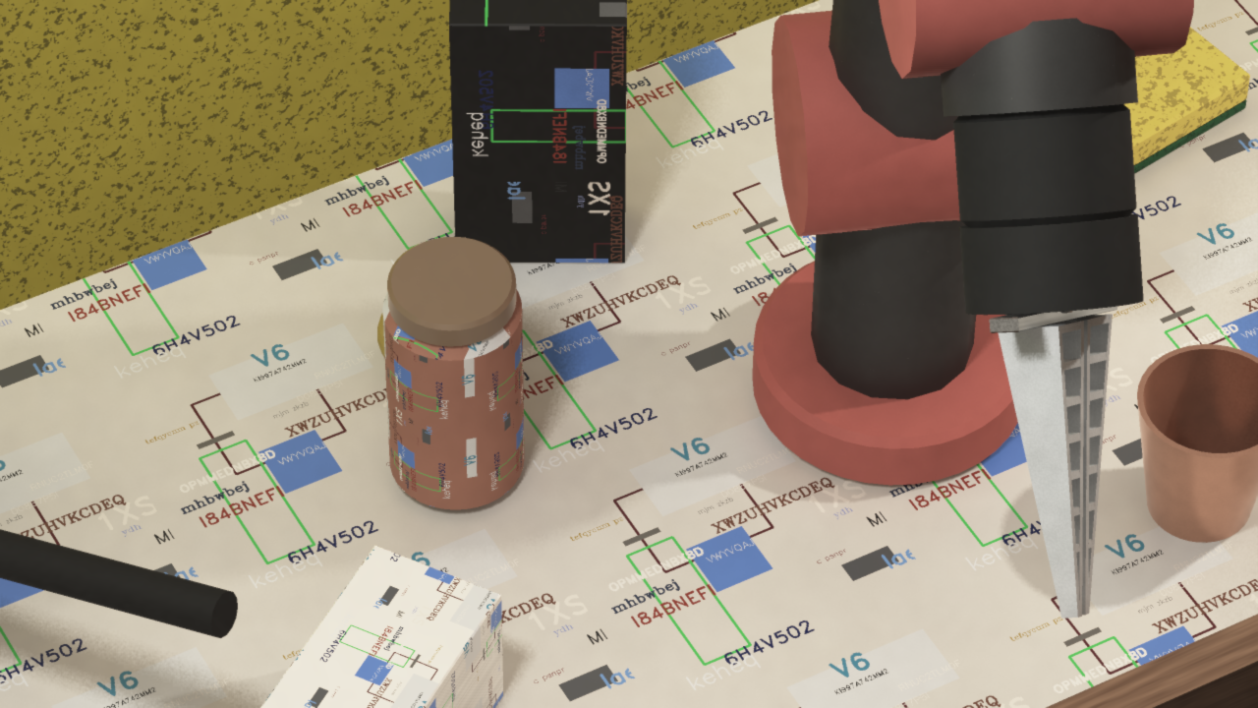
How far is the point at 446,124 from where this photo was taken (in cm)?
307.9

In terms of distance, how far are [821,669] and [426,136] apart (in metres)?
0.852

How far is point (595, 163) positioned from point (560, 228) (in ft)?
0.165

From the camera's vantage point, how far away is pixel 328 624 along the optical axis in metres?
2.224

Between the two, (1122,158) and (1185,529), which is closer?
(1122,158)

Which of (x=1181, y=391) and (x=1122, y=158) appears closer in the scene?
(x=1122, y=158)

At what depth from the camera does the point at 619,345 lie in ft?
8.027

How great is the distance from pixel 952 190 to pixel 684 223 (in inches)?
11.04

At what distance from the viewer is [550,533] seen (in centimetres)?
236.2

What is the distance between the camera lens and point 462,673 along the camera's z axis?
2225 millimetres

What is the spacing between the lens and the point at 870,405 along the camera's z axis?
7.786 ft

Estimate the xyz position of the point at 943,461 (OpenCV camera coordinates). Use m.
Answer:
(0.155, 0.053, 2.373)

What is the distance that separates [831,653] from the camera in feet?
7.587

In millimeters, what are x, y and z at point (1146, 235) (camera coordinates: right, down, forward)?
(268, -61, 2501)

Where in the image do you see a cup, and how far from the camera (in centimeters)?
(1200, 441), 238.2 centimeters

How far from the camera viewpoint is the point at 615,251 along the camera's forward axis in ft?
8.130

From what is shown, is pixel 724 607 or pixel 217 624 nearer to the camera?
pixel 217 624

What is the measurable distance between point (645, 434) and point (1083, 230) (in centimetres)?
50.3
